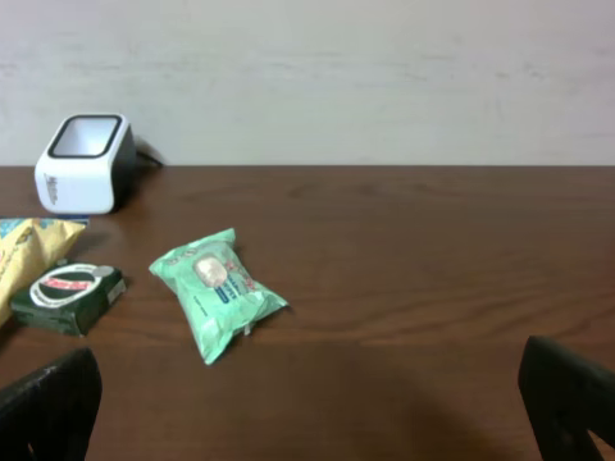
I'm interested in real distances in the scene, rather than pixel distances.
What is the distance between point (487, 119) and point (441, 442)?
1.551 ft

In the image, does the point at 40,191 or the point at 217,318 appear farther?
the point at 40,191

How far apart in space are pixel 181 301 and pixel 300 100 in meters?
0.344

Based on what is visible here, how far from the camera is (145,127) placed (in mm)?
575

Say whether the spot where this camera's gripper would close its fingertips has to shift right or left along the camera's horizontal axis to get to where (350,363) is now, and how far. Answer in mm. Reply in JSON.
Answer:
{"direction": "right", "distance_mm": 33}

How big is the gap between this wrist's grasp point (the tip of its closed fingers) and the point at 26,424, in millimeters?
53

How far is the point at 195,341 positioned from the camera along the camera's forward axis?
318 millimetres

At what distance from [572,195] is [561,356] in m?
0.551

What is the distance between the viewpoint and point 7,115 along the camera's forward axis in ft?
1.843

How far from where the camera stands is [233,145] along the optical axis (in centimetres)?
59.2

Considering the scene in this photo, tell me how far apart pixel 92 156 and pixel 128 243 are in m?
0.119

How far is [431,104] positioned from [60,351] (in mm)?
517

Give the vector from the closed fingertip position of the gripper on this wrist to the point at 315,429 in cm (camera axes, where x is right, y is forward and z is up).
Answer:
(0.7, 16.1, -8.9)

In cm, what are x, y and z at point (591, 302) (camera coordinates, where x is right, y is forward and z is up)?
(24.6, 36.3, -6.3)

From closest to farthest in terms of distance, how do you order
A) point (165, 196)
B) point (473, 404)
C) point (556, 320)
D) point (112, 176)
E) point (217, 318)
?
1. point (473, 404)
2. point (217, 318)
3. point (556, 320)
4. point (112, 176)
5. point (165, 196)

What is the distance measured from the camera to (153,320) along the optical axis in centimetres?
33.4

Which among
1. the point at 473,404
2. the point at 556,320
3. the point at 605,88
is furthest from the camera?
the point at 605,88

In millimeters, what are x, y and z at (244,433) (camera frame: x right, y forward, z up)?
(-39, 253, -124)

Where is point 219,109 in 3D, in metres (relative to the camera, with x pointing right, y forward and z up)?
(-0.120, 0.565, 0.166)

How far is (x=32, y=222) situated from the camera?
0.371 m

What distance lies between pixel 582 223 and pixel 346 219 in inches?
10.71

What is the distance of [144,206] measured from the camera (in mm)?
497

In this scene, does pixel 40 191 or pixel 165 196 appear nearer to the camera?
pixel 40 191

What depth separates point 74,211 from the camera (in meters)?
0.474

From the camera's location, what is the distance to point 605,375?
73mm

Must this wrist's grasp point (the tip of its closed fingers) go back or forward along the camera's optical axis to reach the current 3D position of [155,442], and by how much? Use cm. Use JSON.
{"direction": "forward", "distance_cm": 15.2}

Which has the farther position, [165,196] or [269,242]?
[165,196]
